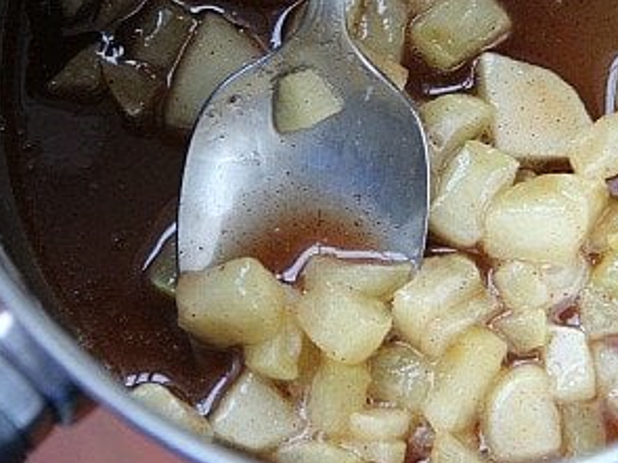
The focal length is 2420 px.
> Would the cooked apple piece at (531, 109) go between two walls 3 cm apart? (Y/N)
Y
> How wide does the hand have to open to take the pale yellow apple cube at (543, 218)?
Width-wise, the pale yellow apple cube at (543, 218) comes in at 1.3 cm.
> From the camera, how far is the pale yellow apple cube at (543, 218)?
The camera is separated from the pale yellow apple cube at (543, 218) by 36.6 cm.
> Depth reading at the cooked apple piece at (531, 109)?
Seen from the camera, the cooked apple piece at (531, 109) lies at a depth of 37.5 cm.
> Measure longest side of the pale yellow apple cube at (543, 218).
Lengthwise, the pale yellow apple cube at (543, 218) comes in at around 2.0 cm.
